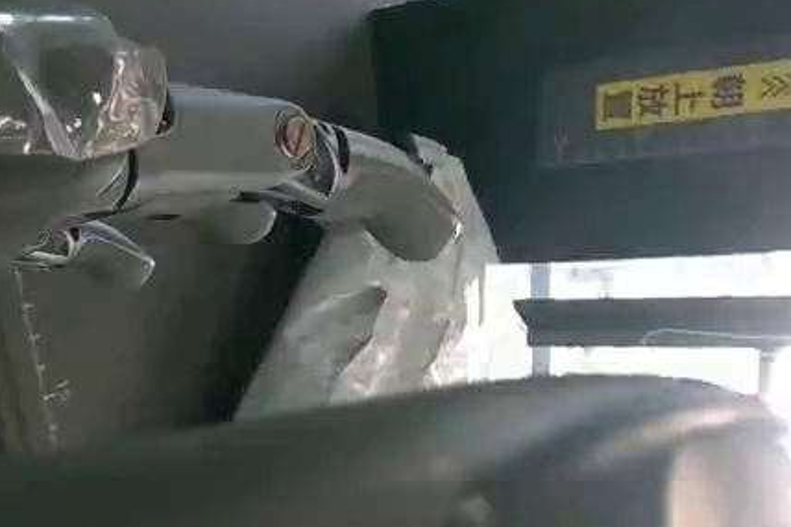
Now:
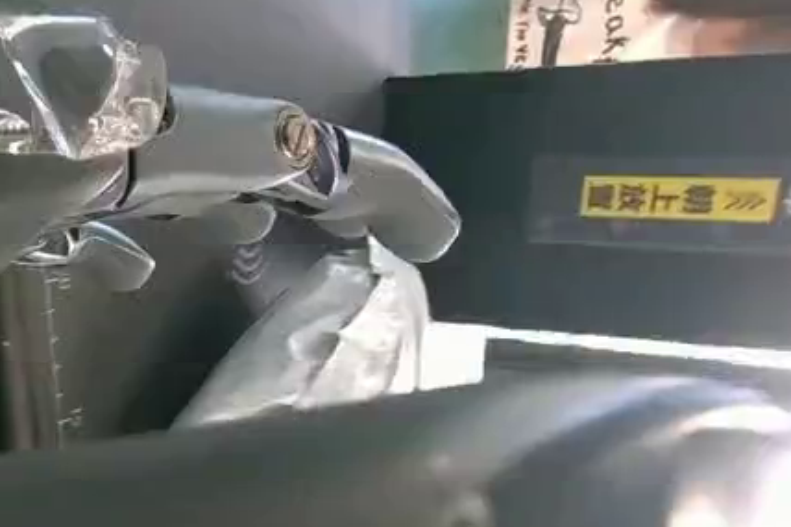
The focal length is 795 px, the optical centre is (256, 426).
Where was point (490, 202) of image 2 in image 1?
[497, 130]
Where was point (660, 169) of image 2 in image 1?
[681, 64]
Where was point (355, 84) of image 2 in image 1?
[341, 19]
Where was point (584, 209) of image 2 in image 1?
[601, 122]
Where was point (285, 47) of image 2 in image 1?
out of view
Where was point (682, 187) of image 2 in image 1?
[708, 81]
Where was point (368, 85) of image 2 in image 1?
[354, 19]
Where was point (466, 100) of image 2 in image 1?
[459, 21]
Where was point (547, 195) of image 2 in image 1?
[558, 112]
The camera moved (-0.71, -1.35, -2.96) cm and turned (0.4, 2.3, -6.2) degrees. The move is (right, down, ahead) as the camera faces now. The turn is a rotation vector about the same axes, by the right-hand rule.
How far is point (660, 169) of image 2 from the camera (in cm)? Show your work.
Match in image 1: (681, 64)
Lens distortion: small
Corrected for the turn = (681, 64) rotated by (-0.4, -2.3, 6.2) degrees = (675, 123)
Shift in y = 123 − 169 = -46 px
Pixels from centre = 123 − 426 = -303 px
Depth = (focal length × move down − pixels from centre × move ahead) ÷ shift = (795 × (-1.35) − (-303) × (-2.96)) ÷ (-46) = (-1073.25 − 896.88) ÷ (-46) = -1970.13 ÷ (-46) = 42.8 cm
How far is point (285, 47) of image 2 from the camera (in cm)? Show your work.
Match in image 1: out of view, so can't triangulate
Estimated depth ≈ 37.6 cm
